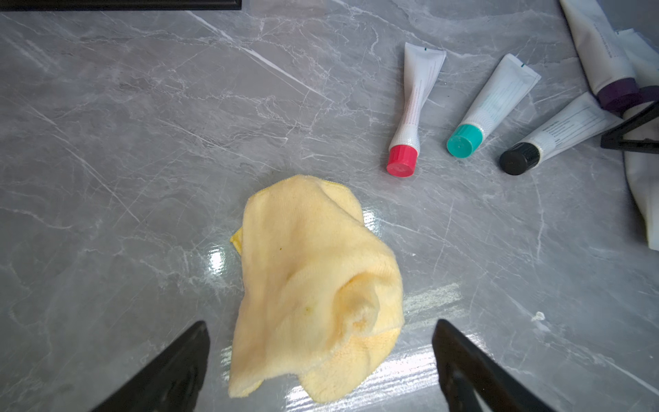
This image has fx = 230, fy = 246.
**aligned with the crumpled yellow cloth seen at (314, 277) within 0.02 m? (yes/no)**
No

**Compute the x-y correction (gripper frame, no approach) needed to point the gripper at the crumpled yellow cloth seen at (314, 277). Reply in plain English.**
Shift 0.008 m left and 0.036 m down.

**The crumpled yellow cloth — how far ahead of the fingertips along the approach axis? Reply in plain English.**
Around 0.067 m forward.

